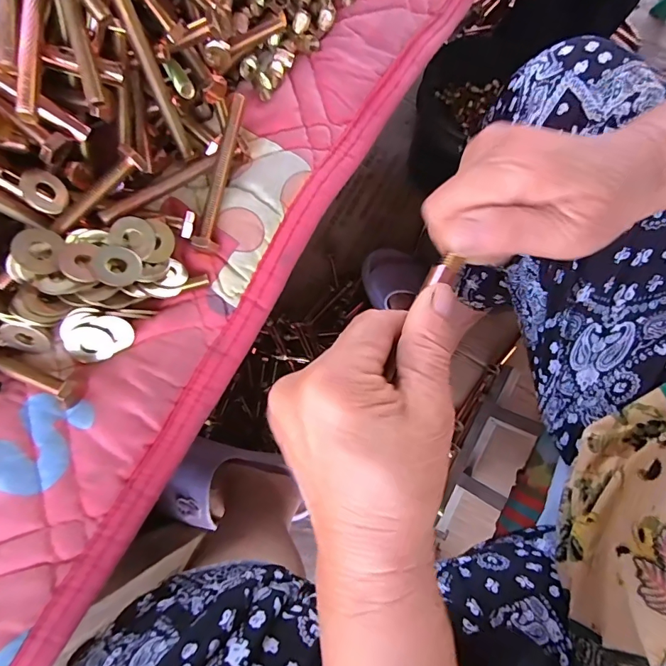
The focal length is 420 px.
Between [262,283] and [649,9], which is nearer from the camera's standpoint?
[262,283]

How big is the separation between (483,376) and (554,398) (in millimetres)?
333

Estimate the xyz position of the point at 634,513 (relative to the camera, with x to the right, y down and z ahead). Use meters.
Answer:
(0.186, 0.112, 0.262)

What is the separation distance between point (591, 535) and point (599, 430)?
7.5 centimetres

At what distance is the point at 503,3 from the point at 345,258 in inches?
25.70

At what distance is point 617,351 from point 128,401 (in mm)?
349

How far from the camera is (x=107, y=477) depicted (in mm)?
237

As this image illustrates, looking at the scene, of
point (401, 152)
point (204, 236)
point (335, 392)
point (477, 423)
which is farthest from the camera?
point (401, 152)

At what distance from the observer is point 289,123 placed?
295mm

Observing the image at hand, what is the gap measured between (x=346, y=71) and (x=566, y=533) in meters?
0.349

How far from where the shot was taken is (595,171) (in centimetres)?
17.0

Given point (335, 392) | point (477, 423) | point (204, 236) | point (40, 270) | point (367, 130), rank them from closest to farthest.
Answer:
point (335, 392) < point (40, 270) < point (204, 236) < point (367, 130) < point (477, 423)

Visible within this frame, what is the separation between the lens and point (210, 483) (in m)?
0.507

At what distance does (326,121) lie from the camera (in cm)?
29.7

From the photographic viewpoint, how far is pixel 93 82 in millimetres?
215

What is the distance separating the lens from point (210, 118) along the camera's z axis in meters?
0.297

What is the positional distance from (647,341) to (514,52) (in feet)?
2.032

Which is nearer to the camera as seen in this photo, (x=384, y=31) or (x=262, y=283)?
(x=262, y=283)

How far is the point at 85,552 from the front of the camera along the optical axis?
0.768 feet

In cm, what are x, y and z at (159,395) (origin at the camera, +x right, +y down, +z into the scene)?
(-10.2, 3.7, 24.9)

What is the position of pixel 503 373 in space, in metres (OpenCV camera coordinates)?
(0.281, 0.066, 0.696)

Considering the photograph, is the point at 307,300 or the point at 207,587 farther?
the point at 307,300

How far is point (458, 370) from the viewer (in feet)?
2.333
